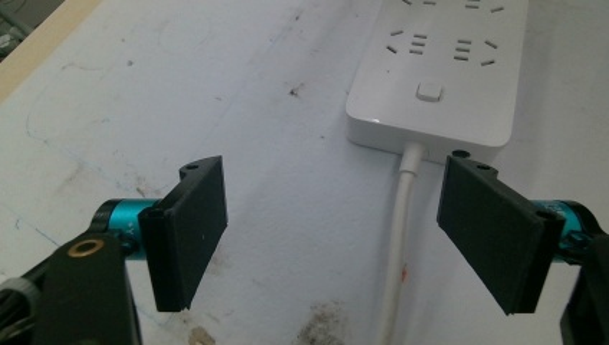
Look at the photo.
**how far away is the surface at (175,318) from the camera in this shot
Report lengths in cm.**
17.5cm

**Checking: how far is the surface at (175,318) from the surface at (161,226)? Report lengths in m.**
0.131m

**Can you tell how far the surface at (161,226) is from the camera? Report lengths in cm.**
7.1cm

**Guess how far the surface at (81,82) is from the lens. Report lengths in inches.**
10.7in

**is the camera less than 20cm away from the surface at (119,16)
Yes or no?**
No

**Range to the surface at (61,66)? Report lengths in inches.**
11.2in

